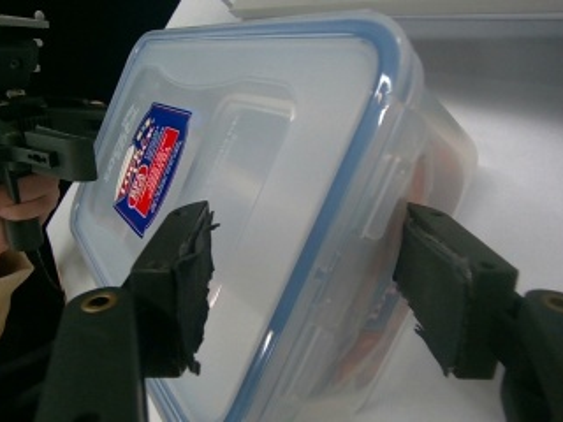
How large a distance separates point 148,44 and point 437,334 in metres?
0.226

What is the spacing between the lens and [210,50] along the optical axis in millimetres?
170

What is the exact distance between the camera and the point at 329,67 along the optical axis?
0.327 ft

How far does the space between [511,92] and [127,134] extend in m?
0.189

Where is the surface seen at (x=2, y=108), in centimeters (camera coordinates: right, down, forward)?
(-17.7, -6.6, 23.7)

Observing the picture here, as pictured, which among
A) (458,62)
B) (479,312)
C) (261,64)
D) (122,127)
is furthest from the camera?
(122,127)

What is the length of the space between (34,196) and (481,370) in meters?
0.280

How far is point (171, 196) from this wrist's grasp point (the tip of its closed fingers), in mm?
78

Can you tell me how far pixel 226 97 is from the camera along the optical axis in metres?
0.150

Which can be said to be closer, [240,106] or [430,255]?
[430,255]

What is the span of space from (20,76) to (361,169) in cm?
27.4

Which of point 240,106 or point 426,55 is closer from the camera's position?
point 240,106

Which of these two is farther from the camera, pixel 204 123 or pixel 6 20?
pixel 6 20

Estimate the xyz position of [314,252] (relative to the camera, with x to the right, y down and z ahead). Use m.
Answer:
(0.007, 0.009, 0.080)

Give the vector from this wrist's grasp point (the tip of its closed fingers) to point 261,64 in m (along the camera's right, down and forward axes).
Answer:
(-0.013, -0.057, 0.019)

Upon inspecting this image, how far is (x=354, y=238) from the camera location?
0.082 m

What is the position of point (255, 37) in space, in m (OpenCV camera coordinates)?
(-0.009, -0.064, 0.140)

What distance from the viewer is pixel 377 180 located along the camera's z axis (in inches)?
3.18

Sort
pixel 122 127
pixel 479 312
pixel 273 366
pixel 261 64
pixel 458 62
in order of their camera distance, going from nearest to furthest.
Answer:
pixel 479 312, pixel 273 366, pixel 261 64, pixel 458 62, pixel 122 127

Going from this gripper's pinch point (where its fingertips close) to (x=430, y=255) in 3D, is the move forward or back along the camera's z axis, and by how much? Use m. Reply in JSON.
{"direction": "back", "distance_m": 0.036}

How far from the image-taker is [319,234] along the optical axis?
0.079m

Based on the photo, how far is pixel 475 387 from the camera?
12.4 cm

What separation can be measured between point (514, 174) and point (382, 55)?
0.276 ft

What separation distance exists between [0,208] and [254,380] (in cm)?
24.3

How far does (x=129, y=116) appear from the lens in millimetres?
219

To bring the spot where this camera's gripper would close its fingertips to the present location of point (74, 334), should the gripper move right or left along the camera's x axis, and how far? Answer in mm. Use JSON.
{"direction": "left", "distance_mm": 36}

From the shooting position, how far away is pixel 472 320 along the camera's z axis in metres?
0.066
